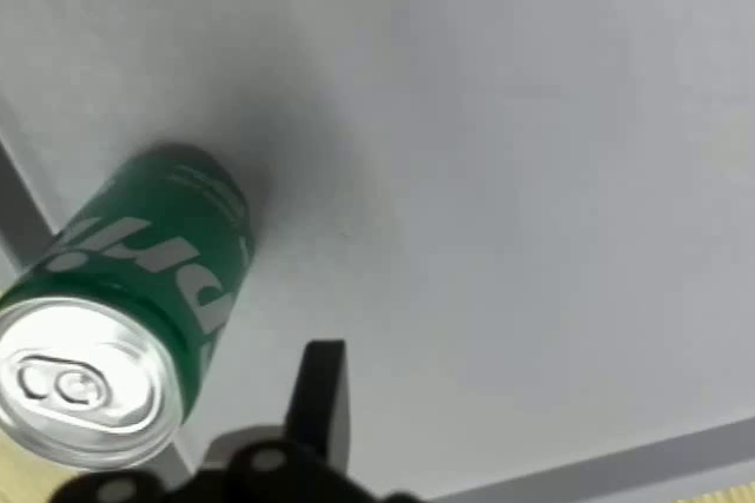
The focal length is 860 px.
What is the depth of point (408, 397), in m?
0.348
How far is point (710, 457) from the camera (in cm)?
35.0
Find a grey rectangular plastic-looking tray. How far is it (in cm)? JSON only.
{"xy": [511, 63], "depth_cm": 28.7}
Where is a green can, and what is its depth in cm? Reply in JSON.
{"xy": [108, 319], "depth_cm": 21.2}
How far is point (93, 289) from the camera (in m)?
0.211
